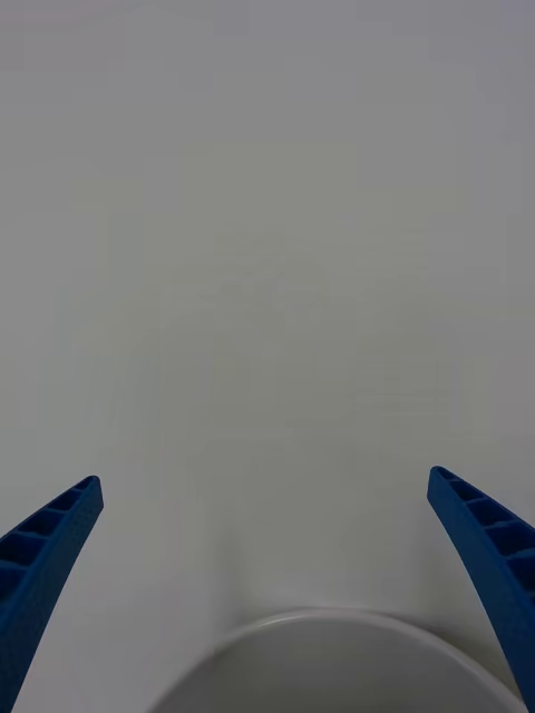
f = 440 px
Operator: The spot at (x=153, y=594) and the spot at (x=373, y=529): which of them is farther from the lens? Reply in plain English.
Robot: Farther: the spot at (x=153, y=594)
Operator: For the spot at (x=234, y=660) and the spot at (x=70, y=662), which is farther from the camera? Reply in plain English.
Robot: The spot at (x=70, y=662) is deeper.
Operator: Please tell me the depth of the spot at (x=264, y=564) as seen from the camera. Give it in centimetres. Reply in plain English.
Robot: Approximately 25.2 centimeters.
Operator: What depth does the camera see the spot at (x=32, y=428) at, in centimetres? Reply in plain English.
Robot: Around 28.8 centimeters.
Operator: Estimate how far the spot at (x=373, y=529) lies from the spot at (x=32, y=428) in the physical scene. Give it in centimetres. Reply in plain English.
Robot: Around 22.4 centimeters.
